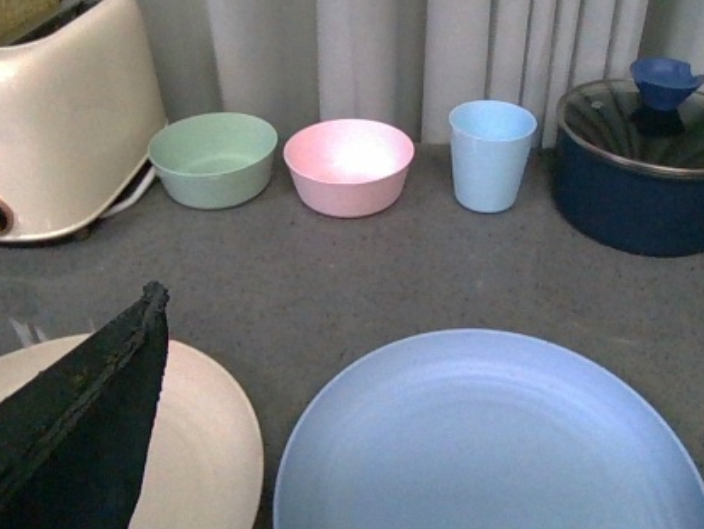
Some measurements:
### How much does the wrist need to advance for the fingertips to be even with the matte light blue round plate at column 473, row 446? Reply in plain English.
Moving straight along its axis, the tool tip reaches the level of the matte light blue round plate at column 473, row 446 after 17.8 cm.

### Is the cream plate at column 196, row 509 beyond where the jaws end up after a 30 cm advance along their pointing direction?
No

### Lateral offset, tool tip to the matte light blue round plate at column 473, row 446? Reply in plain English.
The off-center distance of the matte light blue round plate at column 473, row 446 from the gripper centerline is 4.0 cm to the right.

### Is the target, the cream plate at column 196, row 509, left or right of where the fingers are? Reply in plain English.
Measured against the claw, the cream plate at column 196, row 509 lies left.

